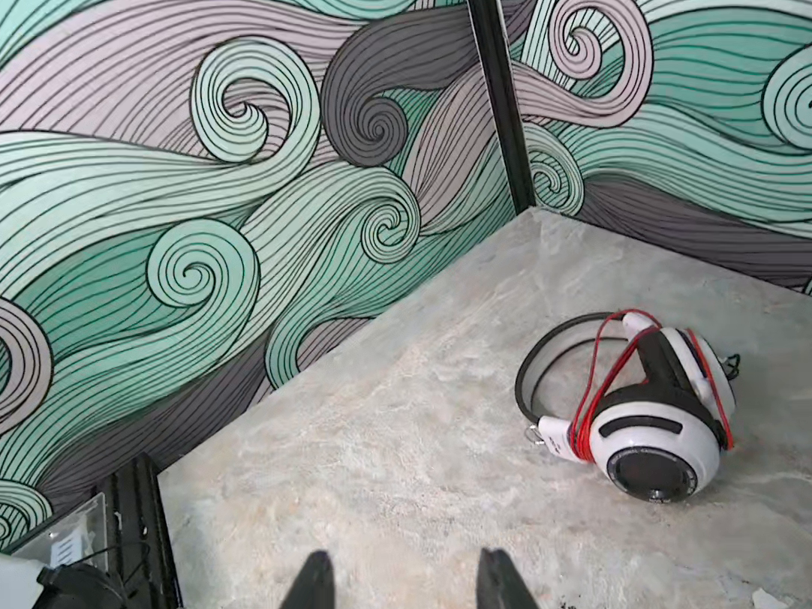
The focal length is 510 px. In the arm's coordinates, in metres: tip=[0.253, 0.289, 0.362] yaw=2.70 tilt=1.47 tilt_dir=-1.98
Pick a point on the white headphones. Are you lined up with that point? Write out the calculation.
White headphones: pixel (654, 412)
Going straight down, the gripper lands: below the picture
Error right in the picture ≈ 0.134 m
Error up in the picture ≈ 0.235 m
Picture right, in the arm's axes = (cos(yaw), sin(yaw)) = (cos(2.70), sin(2.70)) = (-0.904, 0.427)
Picture up, in the arm's axes = (-sin(yaw), cos(yaw)) = (-0.427, -0.904)
Move = error right × picture right + error up × picture up = 0.134 × (-0.904, 0.427) + 0.235 × (-0.427, -0.904) = (-0.221, -0.155) m
Target = tip + move = (0.253, 0.289) + (-0.221, -0.155) = (0.032, 0.134) m
Distance to move = √((-0.221)² + (-0.155)²) = 0.270 m
Lined up (within 0.02 m)? 0.270 ≥ 0.02, so no
